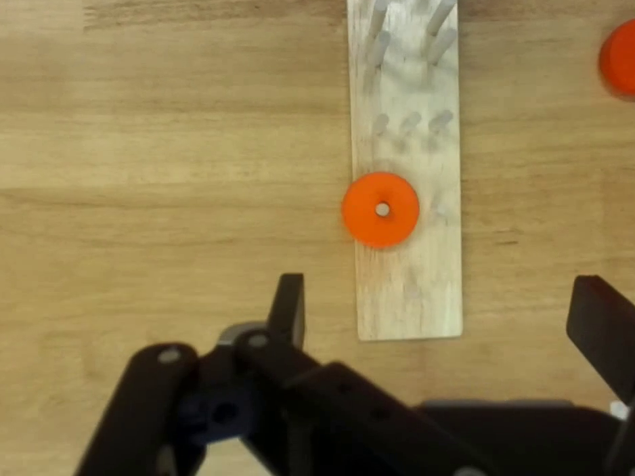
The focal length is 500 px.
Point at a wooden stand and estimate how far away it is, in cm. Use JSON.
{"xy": [408, 293], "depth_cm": 25.5}
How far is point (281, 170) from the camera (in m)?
0.258
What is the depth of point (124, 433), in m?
0.086
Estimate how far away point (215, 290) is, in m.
0.263
